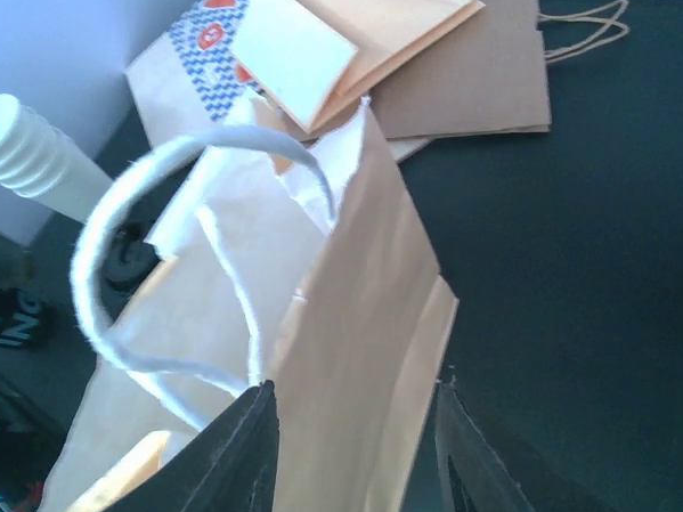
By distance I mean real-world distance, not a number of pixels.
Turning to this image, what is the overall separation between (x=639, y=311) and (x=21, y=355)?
0.69 m

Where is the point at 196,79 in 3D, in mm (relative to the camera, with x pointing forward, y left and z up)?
(645, 211, 257)

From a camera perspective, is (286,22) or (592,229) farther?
(286,22)

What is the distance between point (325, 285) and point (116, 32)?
0.73 metres

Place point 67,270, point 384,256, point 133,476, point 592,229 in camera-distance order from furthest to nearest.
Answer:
point 67,270 → point 592,229 → point 384,256 → point 133,476

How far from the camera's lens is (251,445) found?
3.22 inches

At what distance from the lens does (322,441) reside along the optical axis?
241 mm

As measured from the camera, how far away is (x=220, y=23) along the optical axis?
670 mm

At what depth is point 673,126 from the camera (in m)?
0.42

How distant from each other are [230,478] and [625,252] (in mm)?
418

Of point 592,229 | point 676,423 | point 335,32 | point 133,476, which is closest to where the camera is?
point 133,476

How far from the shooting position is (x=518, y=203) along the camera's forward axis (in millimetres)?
440

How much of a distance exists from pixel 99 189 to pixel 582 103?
0.57 meters

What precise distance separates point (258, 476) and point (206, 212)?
5.99 inches

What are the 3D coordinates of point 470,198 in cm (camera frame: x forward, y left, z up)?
(45.8, -13.3, 5.9)

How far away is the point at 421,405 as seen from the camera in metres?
0.38

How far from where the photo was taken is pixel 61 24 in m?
0.65

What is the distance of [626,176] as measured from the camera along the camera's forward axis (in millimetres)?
417

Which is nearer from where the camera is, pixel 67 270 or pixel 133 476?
pixel 133 476

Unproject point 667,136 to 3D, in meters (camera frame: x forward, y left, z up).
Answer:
(0.422, -0.314, 0.115)

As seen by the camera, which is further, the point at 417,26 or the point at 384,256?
the point at 417,26

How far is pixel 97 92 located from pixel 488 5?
0.61m

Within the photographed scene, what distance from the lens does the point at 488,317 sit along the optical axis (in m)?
0.40
